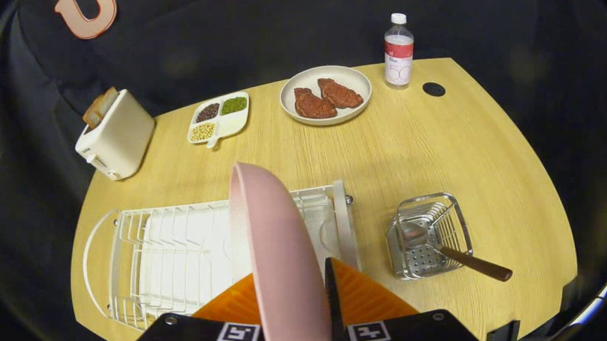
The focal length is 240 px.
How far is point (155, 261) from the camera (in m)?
0.33
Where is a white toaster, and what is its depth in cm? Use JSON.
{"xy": [114, 136], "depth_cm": 41.6}
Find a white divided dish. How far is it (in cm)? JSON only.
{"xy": [218, 117], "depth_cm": 52.0}
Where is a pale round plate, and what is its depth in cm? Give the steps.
Location: (326, 95)
Edges: (279, 99), (371, 92)
Size in the image = √((371 − 279)² + (99 − 92)²) = 92 px
Physical size ≈ 19.5 cm
Depth = focal length × physical size / size in the image = 240 × 19.5 / 92 = 50.9 cm
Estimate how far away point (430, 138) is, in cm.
38.7
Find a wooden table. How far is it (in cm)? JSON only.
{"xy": [416, 153], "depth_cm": 37.9}
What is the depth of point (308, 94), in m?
0.50
